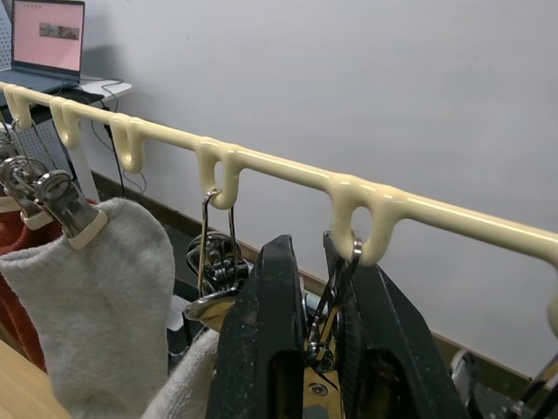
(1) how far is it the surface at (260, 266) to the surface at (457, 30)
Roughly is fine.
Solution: 29 inches.
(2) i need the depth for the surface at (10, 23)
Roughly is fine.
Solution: 41 inches.
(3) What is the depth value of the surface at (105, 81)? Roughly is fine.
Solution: 39 inches.
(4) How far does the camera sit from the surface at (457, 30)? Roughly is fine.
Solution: 25 inches.
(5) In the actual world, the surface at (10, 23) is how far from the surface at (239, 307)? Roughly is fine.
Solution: 55 inches.
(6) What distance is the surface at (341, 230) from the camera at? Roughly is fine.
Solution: 3 inches.
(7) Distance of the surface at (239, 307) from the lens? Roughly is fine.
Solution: 3 inches.
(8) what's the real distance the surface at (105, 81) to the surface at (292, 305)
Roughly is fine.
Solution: 45 inches.
